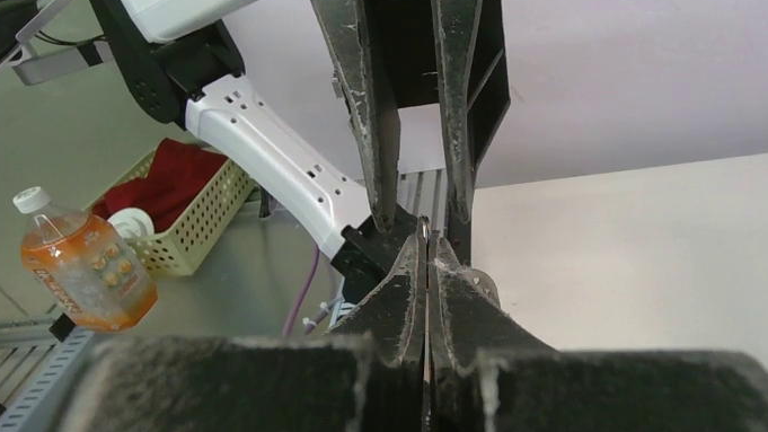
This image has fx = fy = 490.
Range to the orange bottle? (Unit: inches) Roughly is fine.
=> 22
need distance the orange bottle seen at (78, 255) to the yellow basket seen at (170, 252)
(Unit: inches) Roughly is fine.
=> 5
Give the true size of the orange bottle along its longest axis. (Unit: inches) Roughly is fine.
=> 8
